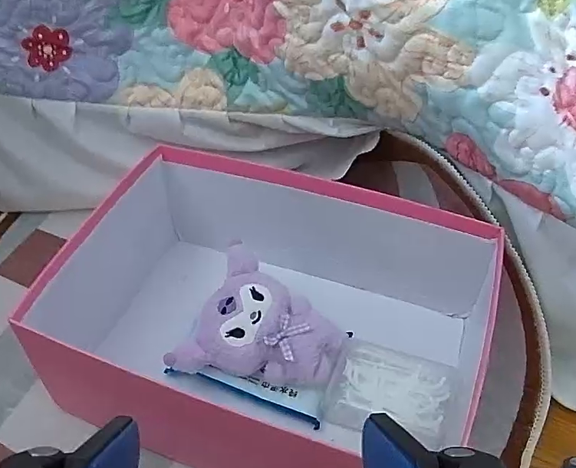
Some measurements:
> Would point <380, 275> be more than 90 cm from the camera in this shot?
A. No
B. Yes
A
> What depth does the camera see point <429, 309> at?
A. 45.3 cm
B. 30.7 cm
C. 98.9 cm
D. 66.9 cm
A
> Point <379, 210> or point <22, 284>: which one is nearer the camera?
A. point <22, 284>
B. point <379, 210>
B
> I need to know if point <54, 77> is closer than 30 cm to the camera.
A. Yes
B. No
B
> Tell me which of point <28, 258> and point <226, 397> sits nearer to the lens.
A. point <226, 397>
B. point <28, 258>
A
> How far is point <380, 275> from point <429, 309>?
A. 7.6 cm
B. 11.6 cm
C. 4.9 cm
C
